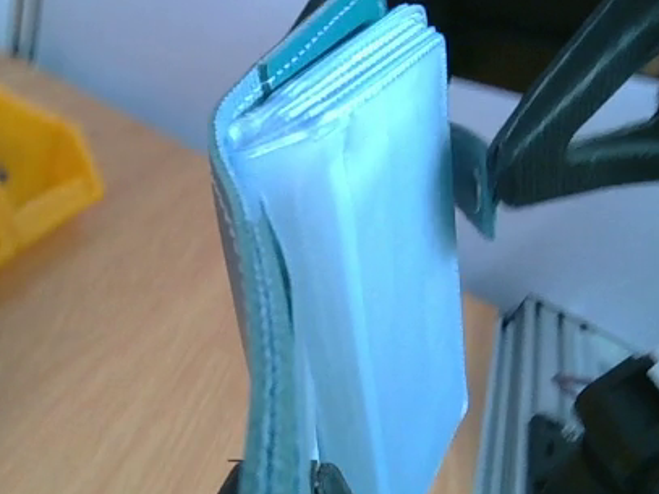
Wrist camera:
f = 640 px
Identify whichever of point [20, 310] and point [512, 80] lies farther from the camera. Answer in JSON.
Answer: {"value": "point [20, 310]"}
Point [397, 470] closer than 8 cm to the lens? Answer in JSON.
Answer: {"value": false}
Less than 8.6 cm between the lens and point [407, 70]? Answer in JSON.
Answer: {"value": false}
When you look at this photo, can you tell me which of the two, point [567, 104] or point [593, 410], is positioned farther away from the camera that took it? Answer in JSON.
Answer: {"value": "point [593, 410]"}
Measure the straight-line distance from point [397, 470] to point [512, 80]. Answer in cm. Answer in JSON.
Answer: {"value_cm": 13.3}
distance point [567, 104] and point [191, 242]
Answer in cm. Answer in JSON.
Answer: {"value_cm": 53.2}
